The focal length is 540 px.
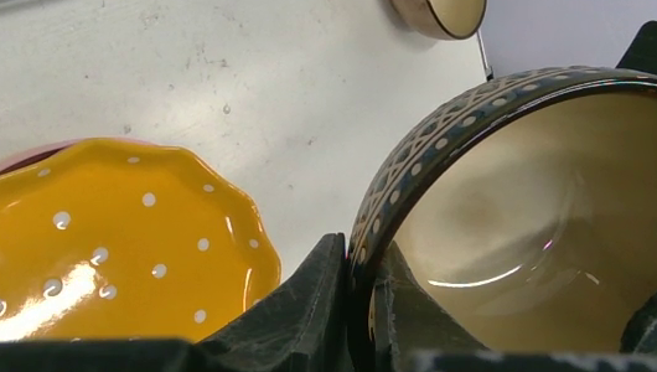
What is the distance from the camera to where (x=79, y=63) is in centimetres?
33.7

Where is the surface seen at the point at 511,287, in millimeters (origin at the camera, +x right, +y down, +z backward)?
(58, 32, -165)

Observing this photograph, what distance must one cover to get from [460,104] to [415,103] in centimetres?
48.2

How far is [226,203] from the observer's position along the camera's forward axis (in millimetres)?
339

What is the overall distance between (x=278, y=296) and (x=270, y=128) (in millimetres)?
353

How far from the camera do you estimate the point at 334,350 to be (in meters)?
0.09

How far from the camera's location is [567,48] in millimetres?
688

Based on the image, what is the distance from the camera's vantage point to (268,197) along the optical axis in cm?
44.4

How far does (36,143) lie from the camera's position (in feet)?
1.05

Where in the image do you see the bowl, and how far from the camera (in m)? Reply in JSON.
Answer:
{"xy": [567, 217], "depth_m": 0.160}

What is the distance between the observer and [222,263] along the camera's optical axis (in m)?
0.35

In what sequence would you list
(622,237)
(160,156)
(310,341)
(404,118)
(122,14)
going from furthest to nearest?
(404,118), (122,14), (160,156), (622,237), (310,341)

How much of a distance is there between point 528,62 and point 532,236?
0.64m

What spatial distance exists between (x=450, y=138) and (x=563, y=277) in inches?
3.26

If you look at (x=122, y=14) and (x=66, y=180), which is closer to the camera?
(x=66, y=180)

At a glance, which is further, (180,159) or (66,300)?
(180,159)

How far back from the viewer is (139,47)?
1.191 ft

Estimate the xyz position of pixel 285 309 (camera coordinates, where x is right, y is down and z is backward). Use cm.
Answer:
(-0.7, 2.1, -9.2)
